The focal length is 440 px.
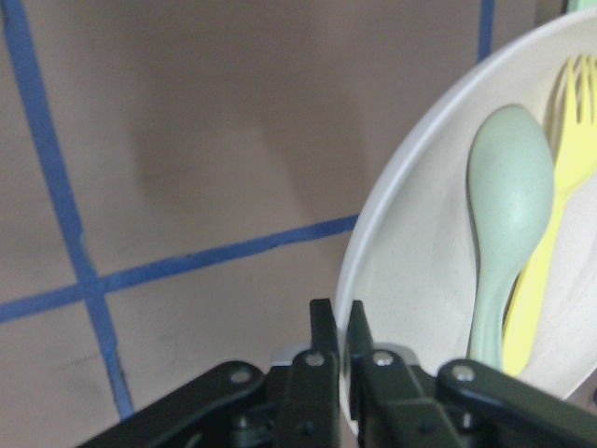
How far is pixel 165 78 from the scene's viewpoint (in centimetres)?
20.9

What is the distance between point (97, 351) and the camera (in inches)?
9.54

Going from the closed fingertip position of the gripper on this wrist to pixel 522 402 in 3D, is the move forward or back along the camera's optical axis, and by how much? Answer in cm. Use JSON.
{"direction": "back", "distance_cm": 6.5}

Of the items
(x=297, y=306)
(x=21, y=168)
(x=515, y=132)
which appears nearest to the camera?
(x=515, y=132)

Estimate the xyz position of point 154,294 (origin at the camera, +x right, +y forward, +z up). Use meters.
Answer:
(-0.084, 0.243, -0.040)

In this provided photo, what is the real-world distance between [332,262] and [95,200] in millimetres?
140

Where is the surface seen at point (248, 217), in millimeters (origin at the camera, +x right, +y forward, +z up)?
(-33, 247, 3)

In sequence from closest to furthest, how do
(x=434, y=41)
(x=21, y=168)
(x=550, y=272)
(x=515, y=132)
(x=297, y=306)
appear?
1. (x=515, y=132)
2. (x=21, y=168)
3. (x=550, y=272)
4. (x=434, y=41)
5. (x=297, y=306)

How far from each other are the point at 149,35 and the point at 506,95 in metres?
0.157

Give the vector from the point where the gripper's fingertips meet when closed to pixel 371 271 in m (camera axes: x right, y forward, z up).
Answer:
(0.014, 0.008, 0.020)

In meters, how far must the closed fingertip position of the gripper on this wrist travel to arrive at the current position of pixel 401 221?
0.047

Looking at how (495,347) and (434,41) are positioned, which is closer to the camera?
(495,347)

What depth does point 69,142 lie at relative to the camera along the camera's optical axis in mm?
204

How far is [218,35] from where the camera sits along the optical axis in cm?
21.1

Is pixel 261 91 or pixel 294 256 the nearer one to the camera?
pixel 261 91

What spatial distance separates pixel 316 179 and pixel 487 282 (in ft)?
0.355

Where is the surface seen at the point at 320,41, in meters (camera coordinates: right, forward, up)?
(0.008, 0.229, 0.095)

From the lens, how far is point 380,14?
0.235 metres

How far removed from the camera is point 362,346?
12.2cm

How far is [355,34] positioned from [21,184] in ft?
0.598

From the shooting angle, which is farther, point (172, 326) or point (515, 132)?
point (172, 326)

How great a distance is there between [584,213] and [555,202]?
4.9 cm

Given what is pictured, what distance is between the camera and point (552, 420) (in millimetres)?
88

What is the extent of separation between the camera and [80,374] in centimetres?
24.3

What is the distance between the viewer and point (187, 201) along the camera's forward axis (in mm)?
232

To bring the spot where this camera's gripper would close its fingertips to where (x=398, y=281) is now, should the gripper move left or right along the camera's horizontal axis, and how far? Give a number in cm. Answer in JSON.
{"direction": "right", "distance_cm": 2.6}

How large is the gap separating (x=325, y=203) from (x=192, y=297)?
0.311ft
